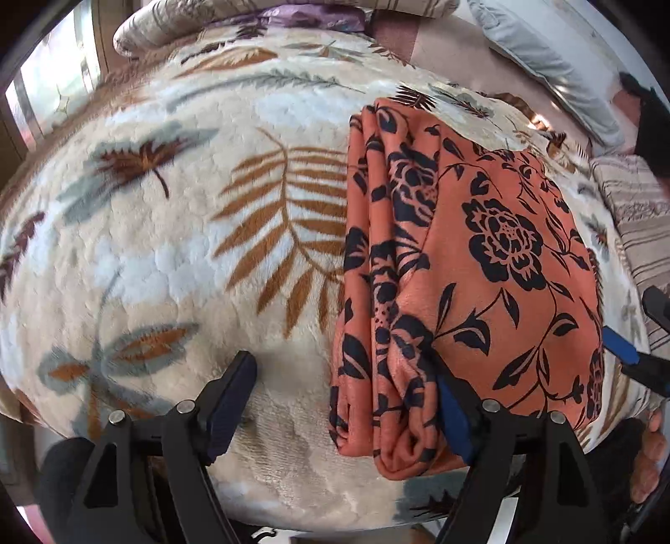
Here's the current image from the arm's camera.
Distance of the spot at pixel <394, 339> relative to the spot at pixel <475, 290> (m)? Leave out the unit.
0.052
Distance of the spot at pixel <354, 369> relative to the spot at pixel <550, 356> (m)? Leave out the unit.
0.121
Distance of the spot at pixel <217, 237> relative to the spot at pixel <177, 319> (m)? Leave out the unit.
0.052
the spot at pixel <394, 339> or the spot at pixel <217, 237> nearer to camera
spot at pixel <394, 339>
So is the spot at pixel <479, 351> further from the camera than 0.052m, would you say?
Yes
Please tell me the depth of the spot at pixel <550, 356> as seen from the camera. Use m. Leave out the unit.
0.109
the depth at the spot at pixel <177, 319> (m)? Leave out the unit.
0.115
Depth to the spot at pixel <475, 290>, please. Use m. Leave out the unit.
0.114
